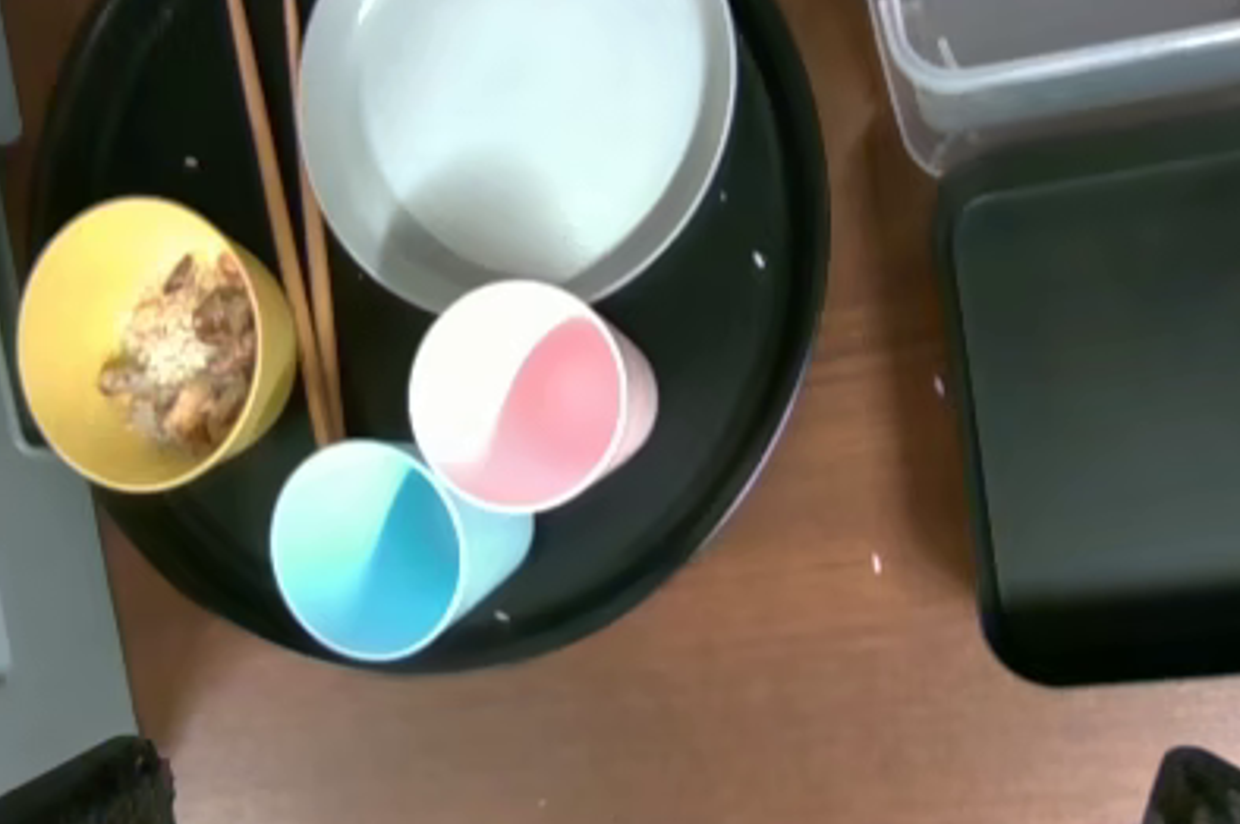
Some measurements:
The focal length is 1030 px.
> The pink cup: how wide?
Approximately 7.8cm.
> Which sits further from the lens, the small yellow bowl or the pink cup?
The small yellow bowl is the farther one.
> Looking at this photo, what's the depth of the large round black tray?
47.0cm from the camera.
